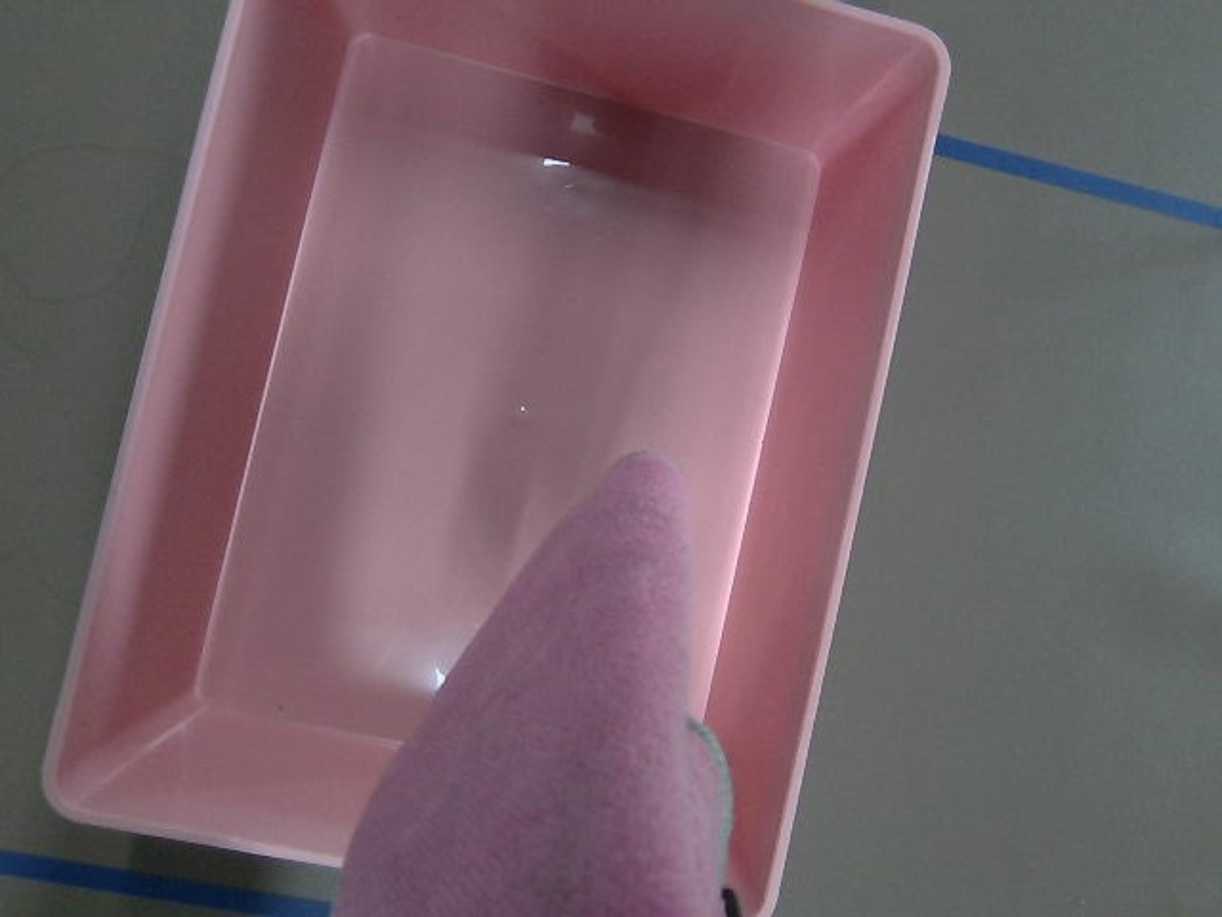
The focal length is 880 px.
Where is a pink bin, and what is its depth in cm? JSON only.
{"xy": [499, 247], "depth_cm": 39.8}
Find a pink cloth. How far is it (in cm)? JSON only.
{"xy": [558, 788], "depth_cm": 15.7}
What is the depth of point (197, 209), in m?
0.29
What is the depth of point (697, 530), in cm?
40.6
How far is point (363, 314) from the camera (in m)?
0.39
